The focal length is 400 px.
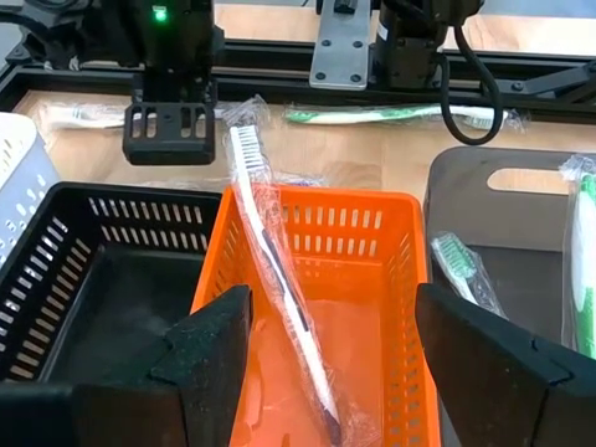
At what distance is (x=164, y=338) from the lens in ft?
0.241

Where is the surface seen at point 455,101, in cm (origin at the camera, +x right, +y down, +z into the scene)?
(13.5, -10.5, 34.7)

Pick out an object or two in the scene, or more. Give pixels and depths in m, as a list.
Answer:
- black bin [93,286]: 0.261 m
- orange bin [390,235]: 0.244 m

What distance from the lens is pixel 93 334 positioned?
0.242 m

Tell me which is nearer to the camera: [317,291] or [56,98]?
[317,291]

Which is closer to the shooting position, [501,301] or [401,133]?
[501,301]

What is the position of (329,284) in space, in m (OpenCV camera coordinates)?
(0.020, 0.039, 0.258)

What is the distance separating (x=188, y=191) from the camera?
0.788 feet

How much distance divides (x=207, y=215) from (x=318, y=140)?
0.444 feet

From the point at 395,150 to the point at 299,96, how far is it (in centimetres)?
9.8

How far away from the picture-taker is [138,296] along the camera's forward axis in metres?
0.257

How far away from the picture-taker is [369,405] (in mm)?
216

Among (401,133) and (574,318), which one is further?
(401,133)

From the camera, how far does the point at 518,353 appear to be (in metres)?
0.067

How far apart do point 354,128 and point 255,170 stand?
157 millimetres

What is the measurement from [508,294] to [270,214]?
157mm

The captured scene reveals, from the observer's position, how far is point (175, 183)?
31.5cm

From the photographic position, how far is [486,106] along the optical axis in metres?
0.344
